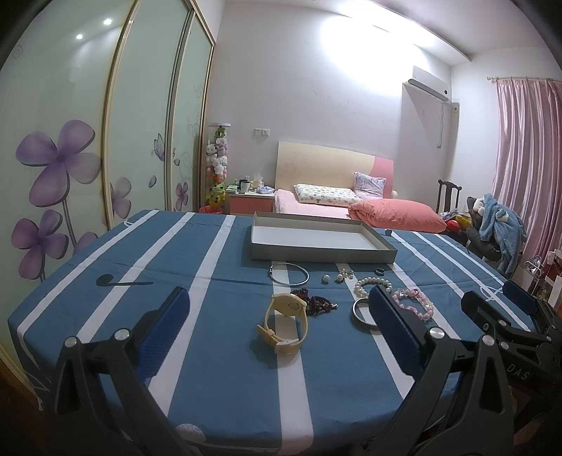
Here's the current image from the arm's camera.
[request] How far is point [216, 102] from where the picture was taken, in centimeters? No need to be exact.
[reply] About 209 cm.
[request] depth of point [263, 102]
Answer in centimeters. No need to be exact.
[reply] About 214 cm.
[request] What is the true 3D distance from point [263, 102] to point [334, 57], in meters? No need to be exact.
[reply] About 1.10 m.
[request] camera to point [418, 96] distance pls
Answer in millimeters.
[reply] About 2148 mm.
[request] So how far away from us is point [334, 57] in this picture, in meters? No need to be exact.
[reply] About 1.96 m.
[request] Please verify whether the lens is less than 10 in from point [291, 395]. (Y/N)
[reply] Y.
